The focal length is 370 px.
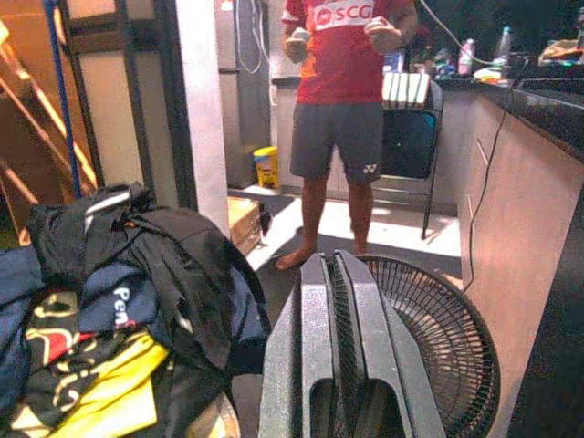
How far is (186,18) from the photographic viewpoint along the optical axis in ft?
3.541

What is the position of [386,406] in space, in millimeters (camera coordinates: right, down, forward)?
(17, 35, 67)

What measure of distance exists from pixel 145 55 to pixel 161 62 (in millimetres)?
51

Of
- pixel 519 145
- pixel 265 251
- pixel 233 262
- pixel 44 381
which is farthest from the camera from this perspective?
pixel 265 251

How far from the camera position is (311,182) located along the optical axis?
4.781 ft

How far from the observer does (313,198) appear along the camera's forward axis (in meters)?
1.485

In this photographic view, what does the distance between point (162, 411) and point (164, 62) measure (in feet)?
3.177

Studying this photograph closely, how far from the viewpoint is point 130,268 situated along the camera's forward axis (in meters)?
0.412

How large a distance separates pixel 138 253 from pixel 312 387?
40.7 centimetres

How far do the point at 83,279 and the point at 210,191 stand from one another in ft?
3.068

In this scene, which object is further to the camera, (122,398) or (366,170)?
(366,170)

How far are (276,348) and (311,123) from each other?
1316 millimetres

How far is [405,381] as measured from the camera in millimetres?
69

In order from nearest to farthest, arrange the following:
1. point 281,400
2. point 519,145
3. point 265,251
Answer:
point 281,400
point 519,145
point 265,251

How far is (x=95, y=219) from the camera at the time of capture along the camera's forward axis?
0.425m

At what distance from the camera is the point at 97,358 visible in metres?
0.349

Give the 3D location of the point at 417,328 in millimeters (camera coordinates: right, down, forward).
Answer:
(180, 166, 535)

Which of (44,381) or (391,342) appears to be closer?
(391,342)

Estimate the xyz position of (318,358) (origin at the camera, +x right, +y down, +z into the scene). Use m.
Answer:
(0.005, 0.027, 0.070)

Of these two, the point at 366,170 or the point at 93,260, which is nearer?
the point at 93,260

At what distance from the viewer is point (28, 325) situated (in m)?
0.354

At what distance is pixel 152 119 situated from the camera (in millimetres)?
1071

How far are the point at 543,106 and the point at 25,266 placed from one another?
76.4 centimetres
